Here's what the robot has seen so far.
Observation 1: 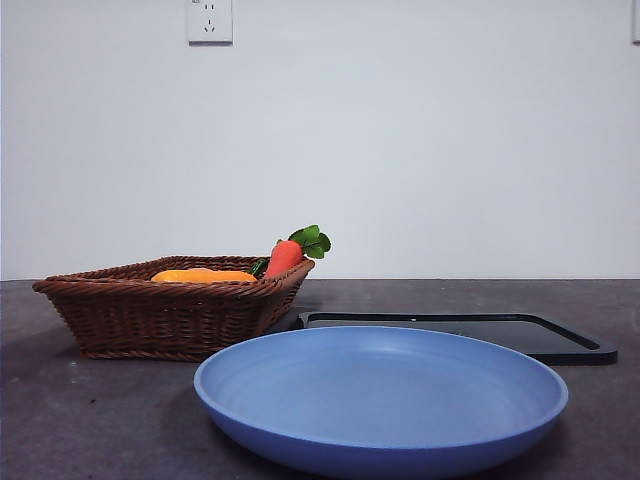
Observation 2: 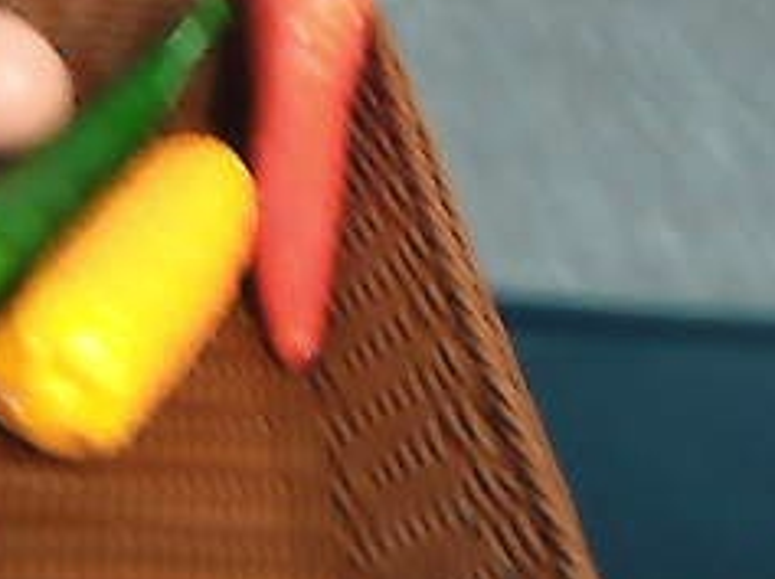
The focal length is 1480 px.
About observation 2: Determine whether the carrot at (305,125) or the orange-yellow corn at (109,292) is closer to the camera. The orange-yellow corn
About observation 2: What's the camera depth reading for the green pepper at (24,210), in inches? 16.0 inches
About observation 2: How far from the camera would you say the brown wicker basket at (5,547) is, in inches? 15.0 inches
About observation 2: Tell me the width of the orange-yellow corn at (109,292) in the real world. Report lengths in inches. 1.9 inches
